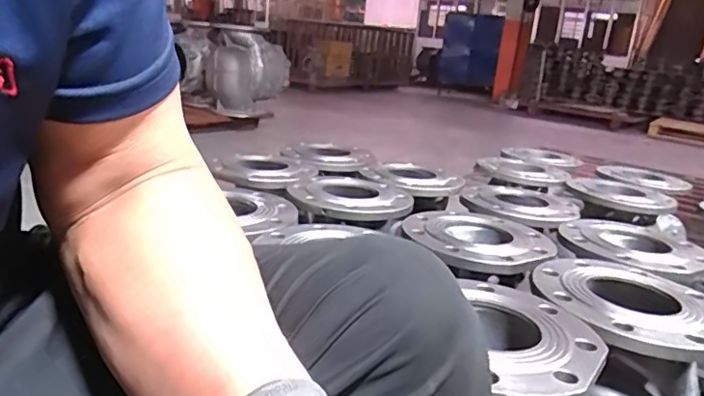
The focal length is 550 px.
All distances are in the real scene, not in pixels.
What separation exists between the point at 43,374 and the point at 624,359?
0.572 meters

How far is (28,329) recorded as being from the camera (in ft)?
1.093

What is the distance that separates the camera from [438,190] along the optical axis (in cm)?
104.9

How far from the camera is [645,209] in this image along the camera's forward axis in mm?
1071

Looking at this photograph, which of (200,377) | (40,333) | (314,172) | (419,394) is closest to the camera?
(200,377)

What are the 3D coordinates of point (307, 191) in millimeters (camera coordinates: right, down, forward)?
(-74, -10, 902)

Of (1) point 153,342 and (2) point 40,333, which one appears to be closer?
(1) point 153,342

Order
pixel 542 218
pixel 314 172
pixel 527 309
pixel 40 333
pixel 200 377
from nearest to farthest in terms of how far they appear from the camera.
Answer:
1. pixel 200 377
2. pixel 40 333
3. pixel 527 309
4. pixel 542 218
5. pixel 314 172

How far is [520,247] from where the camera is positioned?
0.745 meters

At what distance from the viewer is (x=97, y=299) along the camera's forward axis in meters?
0.289

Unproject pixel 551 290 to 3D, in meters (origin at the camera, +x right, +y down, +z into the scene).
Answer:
(0.227, 0.105, 0.625)

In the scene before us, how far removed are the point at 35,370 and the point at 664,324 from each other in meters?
0.561

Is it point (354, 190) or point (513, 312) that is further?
point (354, 190)

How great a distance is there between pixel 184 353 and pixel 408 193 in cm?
75.9

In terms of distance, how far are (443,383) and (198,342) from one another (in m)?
0.125

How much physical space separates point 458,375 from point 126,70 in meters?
0.230

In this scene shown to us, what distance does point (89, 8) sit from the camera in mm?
247

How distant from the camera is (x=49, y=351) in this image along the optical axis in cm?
32.7

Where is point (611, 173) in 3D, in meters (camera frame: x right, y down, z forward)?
(0.622, -0.059, 1.311)

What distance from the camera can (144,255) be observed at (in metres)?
0.283

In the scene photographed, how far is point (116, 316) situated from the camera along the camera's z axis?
0.279 m

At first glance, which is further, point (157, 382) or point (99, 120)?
point (99, 120)

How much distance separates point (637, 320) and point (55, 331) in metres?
0.530
